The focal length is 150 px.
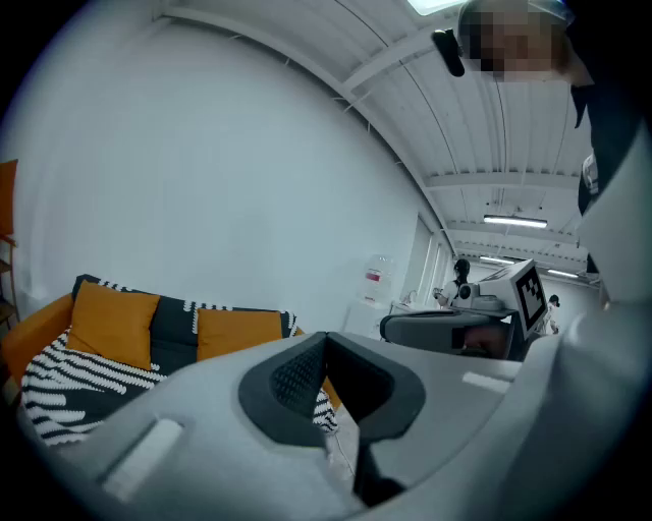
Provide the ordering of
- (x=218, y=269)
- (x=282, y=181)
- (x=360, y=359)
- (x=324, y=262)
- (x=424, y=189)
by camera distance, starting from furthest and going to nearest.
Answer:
1. (x=424, y=189)
2. (x=324, y=262)
3. (x=282, y=181)
4. (x=218, y=269)
5. (x=360, y=359)

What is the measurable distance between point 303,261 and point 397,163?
7.251ft

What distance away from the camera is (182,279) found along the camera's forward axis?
0.752 m

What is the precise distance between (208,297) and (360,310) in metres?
1.427

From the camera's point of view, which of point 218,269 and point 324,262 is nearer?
point 218,269

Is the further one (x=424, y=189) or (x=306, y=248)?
(x=424, y=189)

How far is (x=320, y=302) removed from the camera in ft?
4.643

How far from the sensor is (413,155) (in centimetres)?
200.6

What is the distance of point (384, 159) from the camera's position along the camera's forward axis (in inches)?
72.99

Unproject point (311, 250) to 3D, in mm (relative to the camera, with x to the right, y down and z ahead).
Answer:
(-110, -67, 1303)

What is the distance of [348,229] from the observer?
1541 mm

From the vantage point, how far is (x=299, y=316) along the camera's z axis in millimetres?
1287

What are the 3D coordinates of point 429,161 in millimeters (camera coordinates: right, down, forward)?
(1766, -1638, 2007)

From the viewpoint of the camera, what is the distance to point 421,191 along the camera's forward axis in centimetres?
271.1

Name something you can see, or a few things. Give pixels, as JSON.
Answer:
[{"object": "blanket", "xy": [61, 383]}]

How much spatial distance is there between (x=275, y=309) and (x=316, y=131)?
163.1 cm

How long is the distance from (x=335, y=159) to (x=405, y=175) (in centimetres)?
163.9

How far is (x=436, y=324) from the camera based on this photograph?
0.367ft
